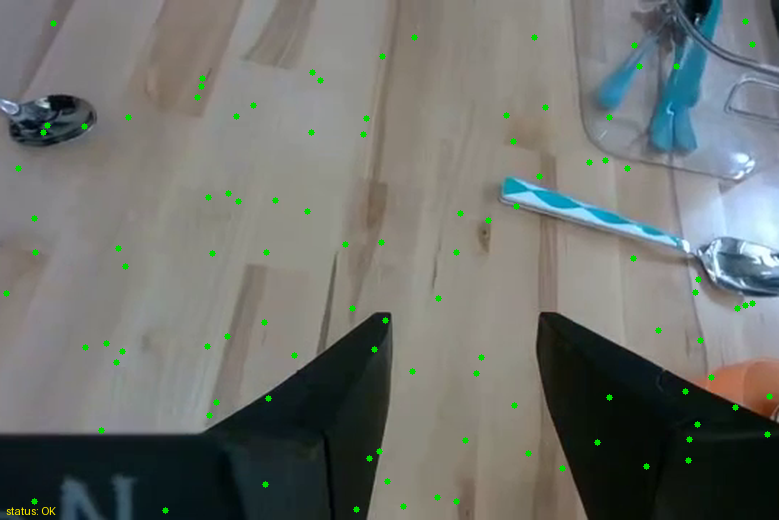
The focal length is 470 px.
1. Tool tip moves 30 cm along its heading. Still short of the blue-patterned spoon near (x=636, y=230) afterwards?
No.
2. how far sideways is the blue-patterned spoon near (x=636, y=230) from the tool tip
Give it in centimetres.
11.9 cm to the right.
